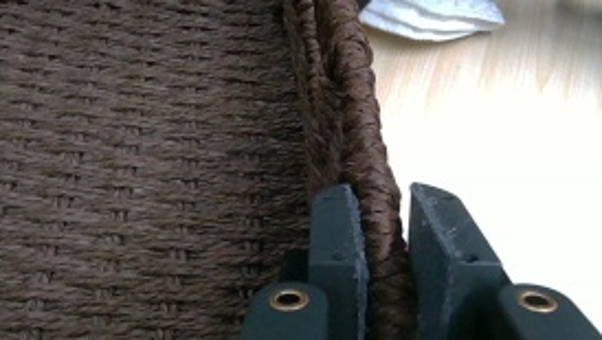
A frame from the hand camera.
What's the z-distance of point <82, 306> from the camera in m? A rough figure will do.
~0.20 meters.

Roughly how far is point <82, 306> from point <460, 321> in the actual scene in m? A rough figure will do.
~0.17 meters.

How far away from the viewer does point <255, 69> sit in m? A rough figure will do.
~0.27 meters.

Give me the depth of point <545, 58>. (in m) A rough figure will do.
~0.30 meters.

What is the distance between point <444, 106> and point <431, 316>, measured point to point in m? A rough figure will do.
~0.21 meters.

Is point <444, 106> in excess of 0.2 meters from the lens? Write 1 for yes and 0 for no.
1

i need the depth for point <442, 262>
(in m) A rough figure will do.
~0.08 meters.

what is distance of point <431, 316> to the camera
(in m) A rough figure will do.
~0.08 meters.

